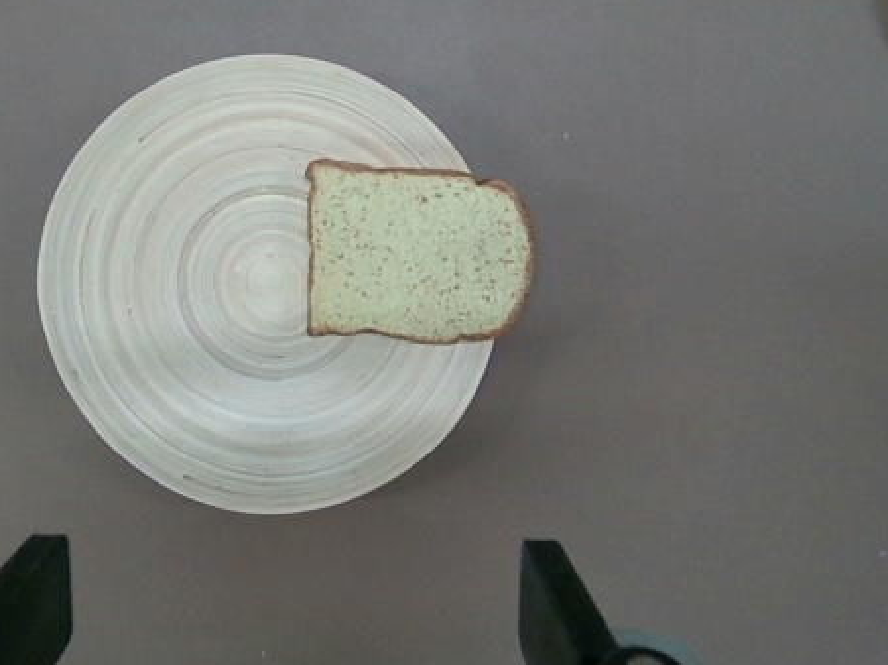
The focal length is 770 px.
Query: How far must the fingertips go to be at the bread at (422, 252)?
Result: Around 12.8 inches to the bread at (422, 252).
Query: What's the planar correction from the current tool axis to the plate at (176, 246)?
Result: Move the gripper 4.1 inches to the left and 1.8 inches up.
Query: How far in front of the tool tip does the plate sit along the tool axis, ignoring sideways offset?
Result: About 13.9 inches along the axis.
